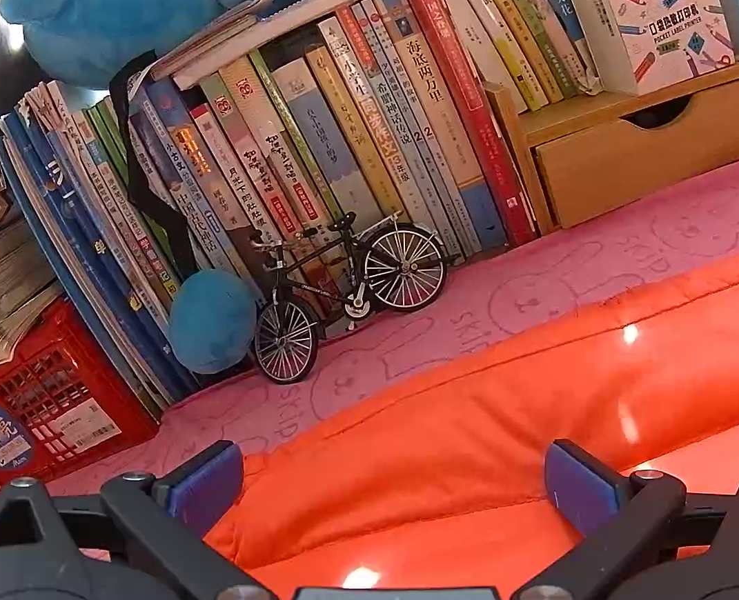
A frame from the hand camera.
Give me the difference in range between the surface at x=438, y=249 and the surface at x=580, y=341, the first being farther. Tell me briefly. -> Close to 8.9 in.
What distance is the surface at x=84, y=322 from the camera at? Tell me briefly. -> Close to 14.6 in.
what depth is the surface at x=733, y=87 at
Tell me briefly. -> Its depth is about 12.6 in.
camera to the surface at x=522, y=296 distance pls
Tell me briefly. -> The camera is 13.5 in from the surface at x=522, y=296.
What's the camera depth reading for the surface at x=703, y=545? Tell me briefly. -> I'd say 3.0 in.
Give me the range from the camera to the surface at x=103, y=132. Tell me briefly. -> Looks like 13.5 in.
